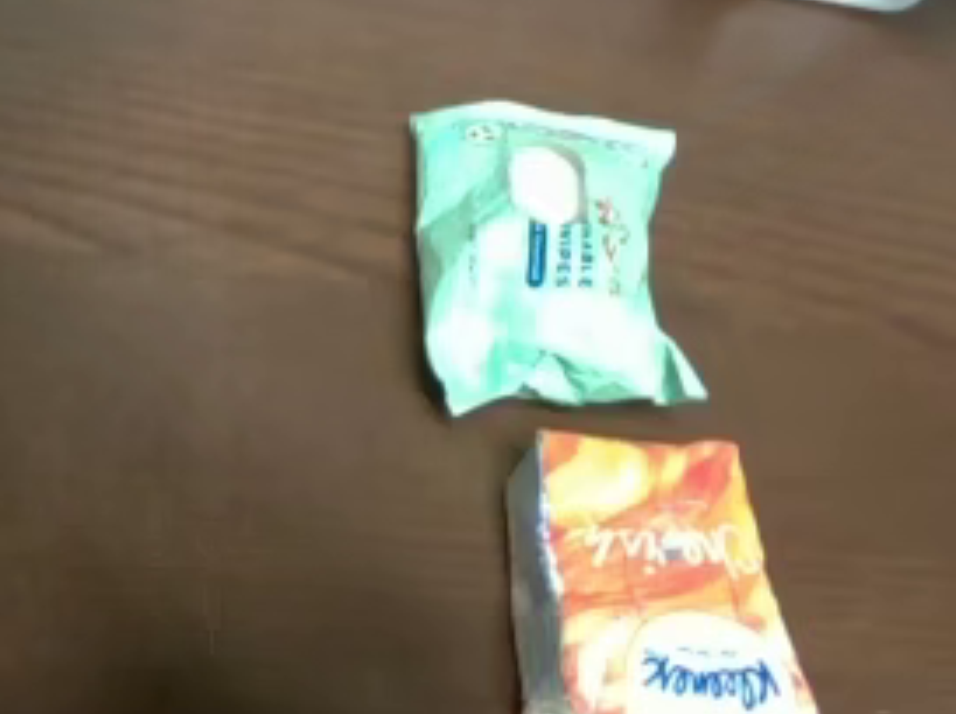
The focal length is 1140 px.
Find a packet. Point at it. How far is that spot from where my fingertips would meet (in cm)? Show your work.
Where the fingertips would meet: at (476, 642), depth ≈ 9.5 cm
Packet: at (537, 183), depth ≈ 31.6 cm
Forward = object depth − fingertip depth = 31.6 − 9.5 = 22.1 cm
Right of the fingertips ≈ 1.5 cm
Down from the fingertips ≈ -4.9 cm
Distance = √(forward² + right² + down²) = √(22.1² + 1.5² + (-4.9)²) = 22.7 cm
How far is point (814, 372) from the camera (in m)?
0.338
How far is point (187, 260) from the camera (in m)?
0.310
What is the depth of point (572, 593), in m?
0.236
